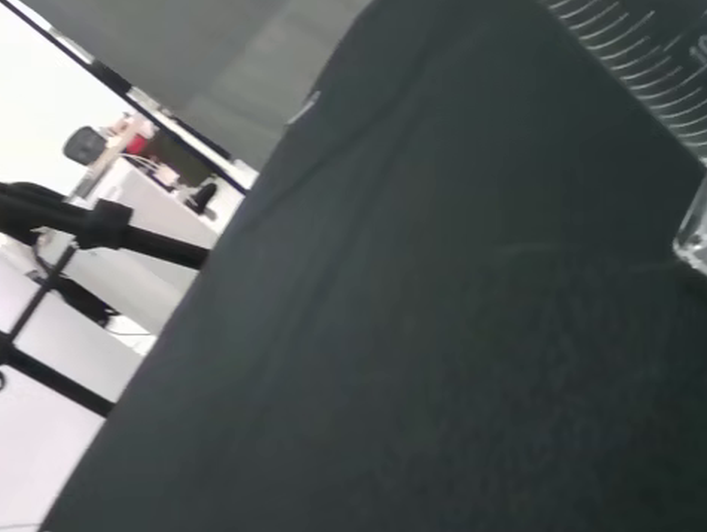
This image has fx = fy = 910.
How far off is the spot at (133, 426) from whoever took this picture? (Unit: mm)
roughly 530 mm

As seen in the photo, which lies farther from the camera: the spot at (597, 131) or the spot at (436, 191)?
the spot at (436, 191)

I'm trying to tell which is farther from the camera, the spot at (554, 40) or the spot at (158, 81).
the spot at (158, 81)

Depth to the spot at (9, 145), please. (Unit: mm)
roughly 6834 mm

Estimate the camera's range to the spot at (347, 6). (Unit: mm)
roughly 1673 mm

